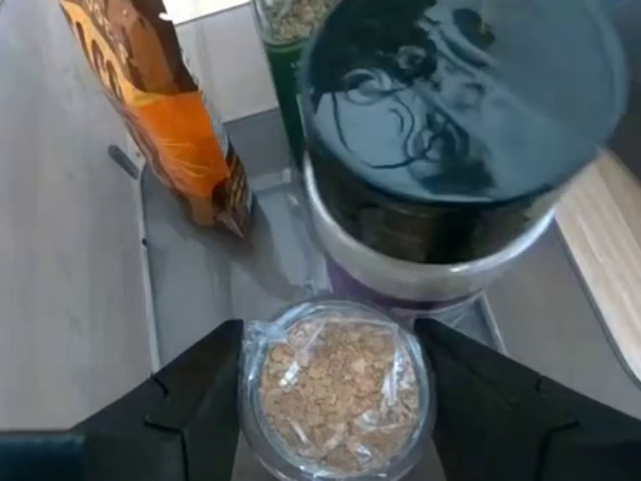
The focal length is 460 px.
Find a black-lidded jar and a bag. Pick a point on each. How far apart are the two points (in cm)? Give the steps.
Black-lidded jar: at (462, 94), depth: about 6.5 cm
Bag: at (120, 29), depth: about 10.2 cm
Gap across the image: about 6.8 cm
Depth gap = 10.2 - 6.5 = 3.7 cm
Total distance = sqrt(gap across the image^2 + depth gap^2) = sqrt(6.8^2 + 3.7^2) = 7.7 cm
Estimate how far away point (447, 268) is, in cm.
7.8
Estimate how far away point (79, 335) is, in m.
0.185
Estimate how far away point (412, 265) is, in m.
0.078
